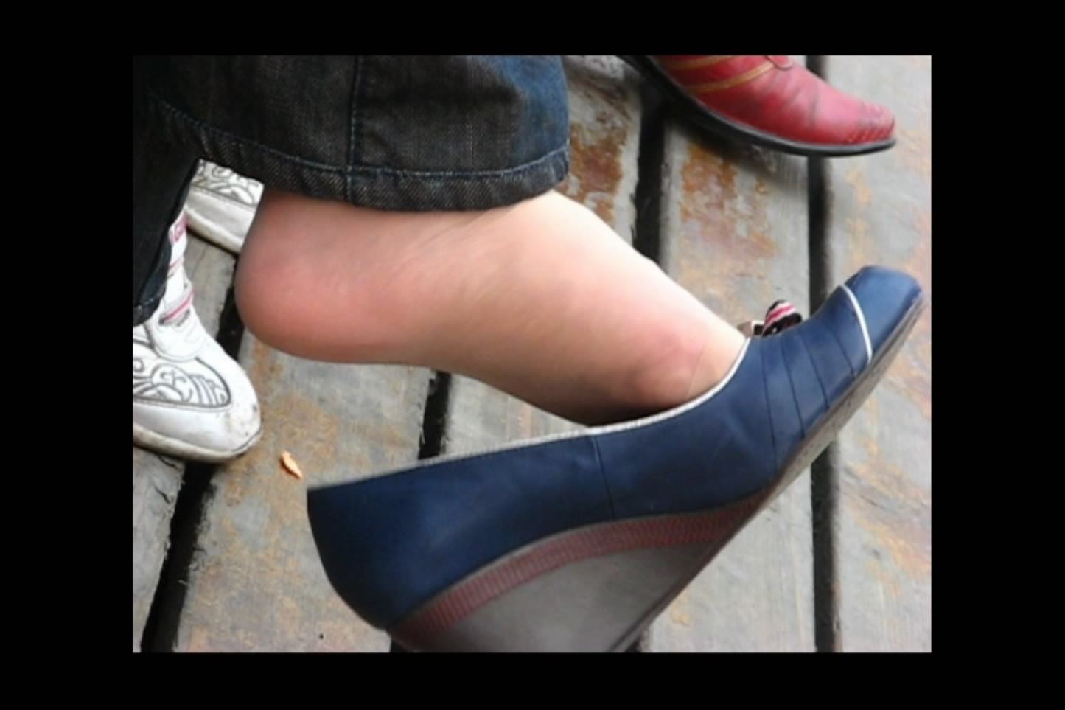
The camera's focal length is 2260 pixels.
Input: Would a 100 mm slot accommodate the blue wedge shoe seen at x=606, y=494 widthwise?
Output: Yes.
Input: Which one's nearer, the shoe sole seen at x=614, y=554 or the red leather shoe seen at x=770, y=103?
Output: The shoe sole.
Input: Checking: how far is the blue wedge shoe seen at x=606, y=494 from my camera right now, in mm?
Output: About 805 mm.
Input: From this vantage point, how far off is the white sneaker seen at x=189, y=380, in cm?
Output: About 96.0 cm.
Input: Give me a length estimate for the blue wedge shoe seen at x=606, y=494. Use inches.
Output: About 9.0 in.
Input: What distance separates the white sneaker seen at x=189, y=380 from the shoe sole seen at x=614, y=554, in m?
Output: About 0.237 m.
